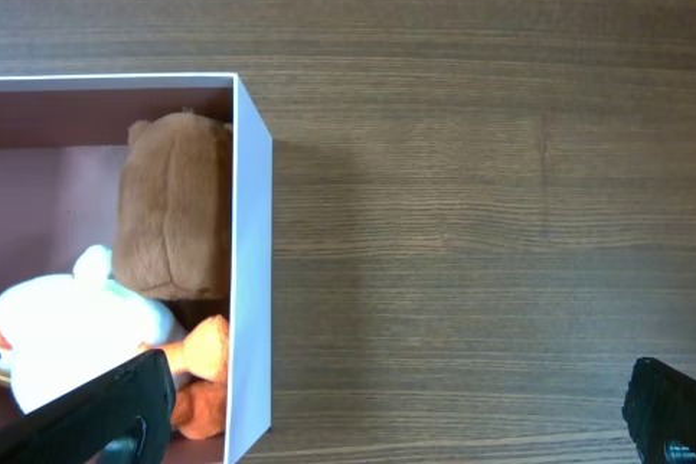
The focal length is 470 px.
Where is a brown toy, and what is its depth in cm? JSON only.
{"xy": [170, 262], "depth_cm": 23.9}
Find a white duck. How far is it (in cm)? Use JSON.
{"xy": [68, 324], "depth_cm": 23.5}
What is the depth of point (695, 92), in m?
0.366
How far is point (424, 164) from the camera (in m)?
0.334
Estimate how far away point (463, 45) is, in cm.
36.1
